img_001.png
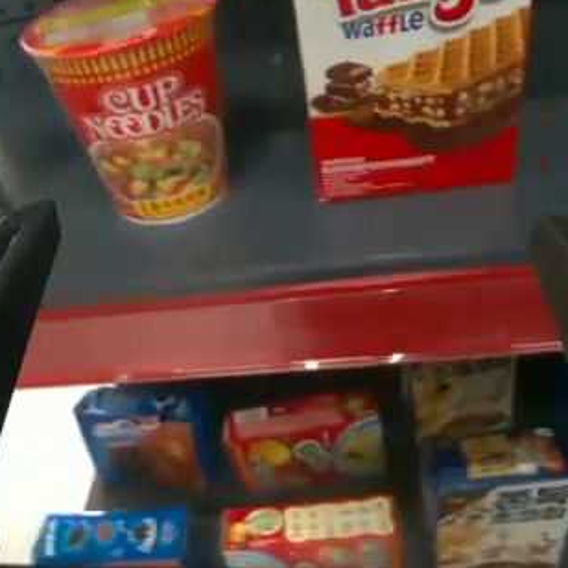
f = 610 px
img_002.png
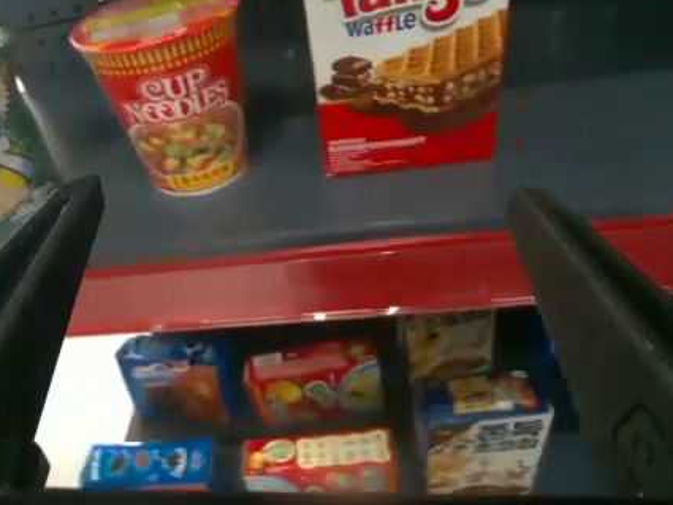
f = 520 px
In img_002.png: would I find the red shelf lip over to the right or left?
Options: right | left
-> right
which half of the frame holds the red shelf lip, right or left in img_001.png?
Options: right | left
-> right
